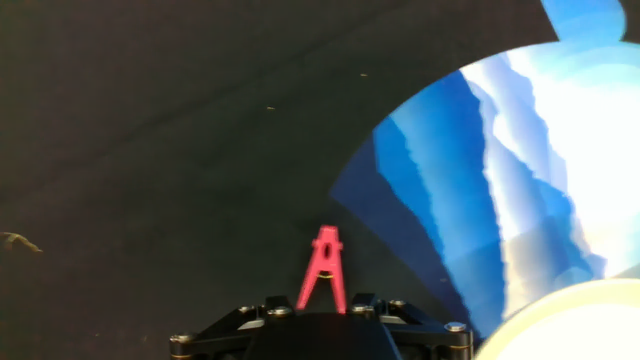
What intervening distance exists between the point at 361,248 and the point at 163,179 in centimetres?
13.7

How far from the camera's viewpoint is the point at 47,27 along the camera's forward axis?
0.294 m

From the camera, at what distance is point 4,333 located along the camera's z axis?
0.306 meters

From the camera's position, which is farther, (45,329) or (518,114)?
(45,329)

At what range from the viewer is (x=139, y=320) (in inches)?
11.87

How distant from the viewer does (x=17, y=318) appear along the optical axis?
30.5cm

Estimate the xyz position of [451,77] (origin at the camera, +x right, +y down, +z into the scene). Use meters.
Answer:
(0.080, -0.068, 0.284)

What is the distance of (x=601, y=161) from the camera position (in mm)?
283

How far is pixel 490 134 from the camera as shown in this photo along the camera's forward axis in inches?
11.23

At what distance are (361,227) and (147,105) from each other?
0.523ft

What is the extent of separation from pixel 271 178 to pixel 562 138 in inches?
7.28

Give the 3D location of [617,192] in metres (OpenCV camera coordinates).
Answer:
(0.184, 0.004, 0.284)

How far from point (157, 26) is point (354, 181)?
0.161 m

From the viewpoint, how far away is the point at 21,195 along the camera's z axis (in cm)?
30.0

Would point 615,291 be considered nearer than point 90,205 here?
Yes

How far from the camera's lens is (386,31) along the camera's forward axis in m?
0.284

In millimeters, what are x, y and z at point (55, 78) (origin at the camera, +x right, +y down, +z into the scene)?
(-175, -70, 295)

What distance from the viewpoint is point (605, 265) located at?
0.286 meters

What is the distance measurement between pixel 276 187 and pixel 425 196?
9.6 cm

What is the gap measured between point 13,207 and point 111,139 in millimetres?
82
